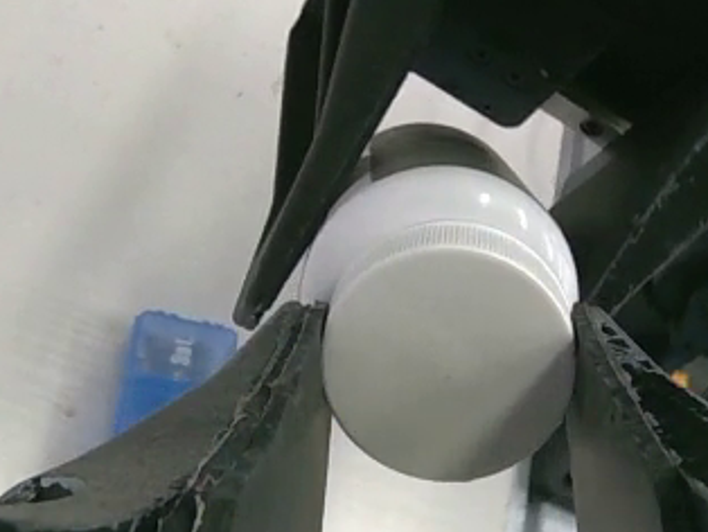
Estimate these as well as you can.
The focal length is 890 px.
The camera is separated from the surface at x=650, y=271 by 17.2 cm.
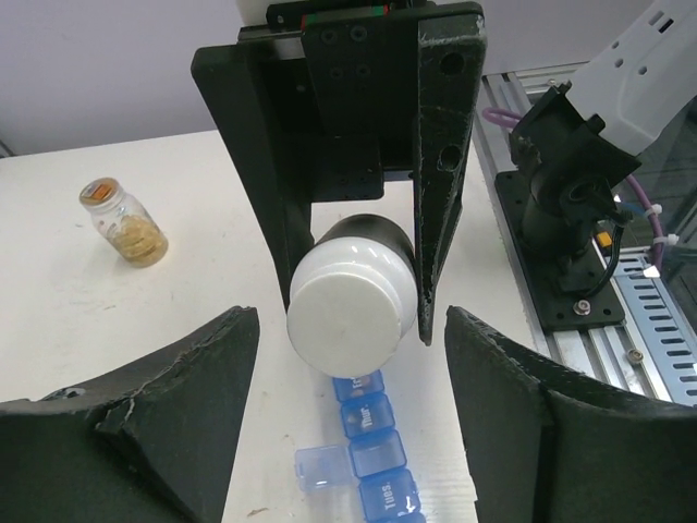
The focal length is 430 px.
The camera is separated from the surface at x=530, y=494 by 7.6 cm.
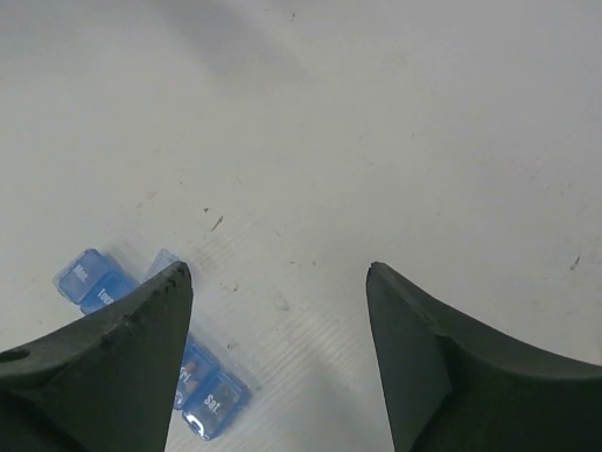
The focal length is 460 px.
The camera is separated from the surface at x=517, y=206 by 34.0 cm.
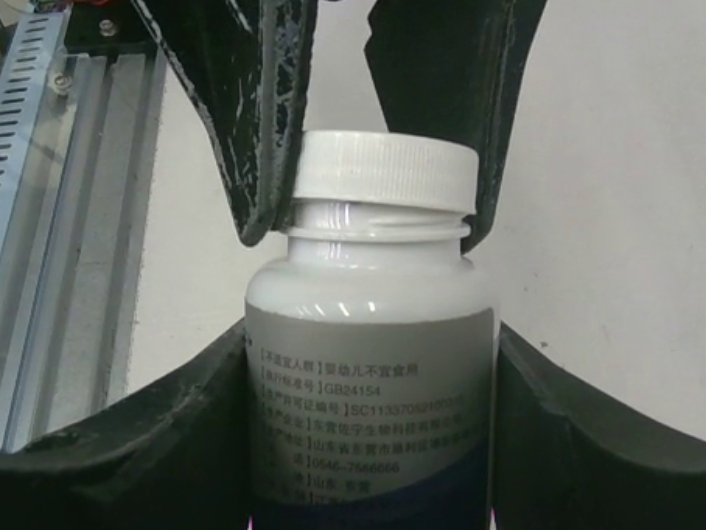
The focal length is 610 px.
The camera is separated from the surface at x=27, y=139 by 43.2 cm.
